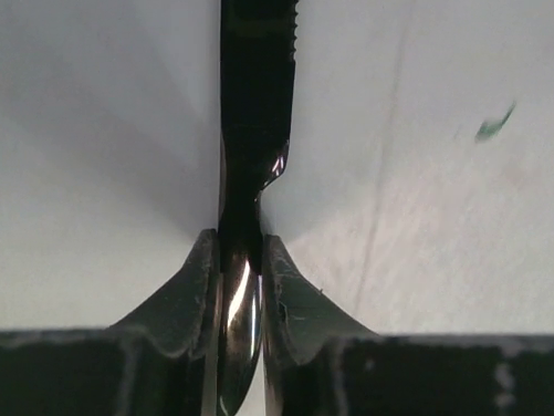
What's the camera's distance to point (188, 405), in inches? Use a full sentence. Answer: In this image, the depth of point (188, 405) is roughly 2.1 inches.
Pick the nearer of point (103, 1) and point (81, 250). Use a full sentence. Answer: Point (103, 1) and point (81, 250) differ in depth, and the closer of them is point (103, 1).
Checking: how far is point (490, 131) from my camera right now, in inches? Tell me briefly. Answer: The camera's distance to point (490, 131) comes out to 5.2 inches.
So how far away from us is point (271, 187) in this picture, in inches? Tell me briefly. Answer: The depth of point (271, 187) is 5.5 inches.
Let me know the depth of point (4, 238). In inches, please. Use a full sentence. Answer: From the viewpoint of this photo, point (4, 238) is 5.7 inches away.
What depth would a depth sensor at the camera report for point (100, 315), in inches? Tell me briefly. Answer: The depth of point (100, 315) is 6.3 inches.
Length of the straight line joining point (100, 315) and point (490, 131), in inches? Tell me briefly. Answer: From point (100, 315) to point (490, 131) it is 5.3 inches.
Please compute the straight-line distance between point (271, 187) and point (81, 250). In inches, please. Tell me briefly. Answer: The 3D distance between point (271, 187) and point (81, 250) comes to 2.5 inches.
